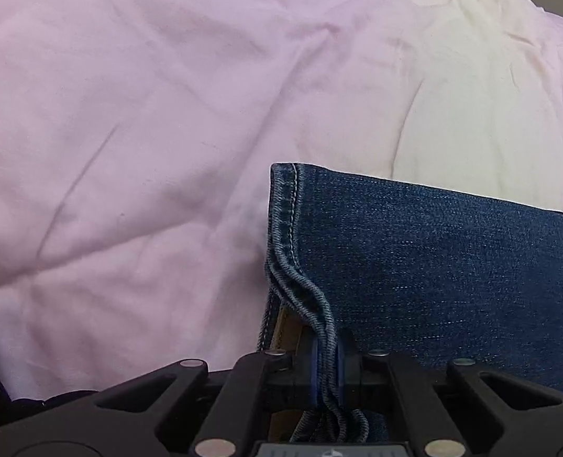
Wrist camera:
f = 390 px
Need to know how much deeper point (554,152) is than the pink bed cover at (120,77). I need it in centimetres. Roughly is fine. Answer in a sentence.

The range offset of point (554,152) beyond the pink bed cover at (120,77) is 11cm.

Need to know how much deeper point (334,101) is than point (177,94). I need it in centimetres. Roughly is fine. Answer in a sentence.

The range offset of point (334,101) beyond point (177,94) is 5cm.

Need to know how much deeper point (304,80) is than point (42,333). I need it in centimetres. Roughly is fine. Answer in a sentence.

The range offset of point (304,80) beyond point (42,333) is 9cm.

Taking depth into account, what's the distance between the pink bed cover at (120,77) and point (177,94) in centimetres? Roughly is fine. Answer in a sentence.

The actual distance between the pink bed cover at (120,77) and point (177,94) is close to 3cm.

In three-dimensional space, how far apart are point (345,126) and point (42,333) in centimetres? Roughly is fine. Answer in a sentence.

The straight-line distance between point (345,126) and point (42,333) is 21cm.

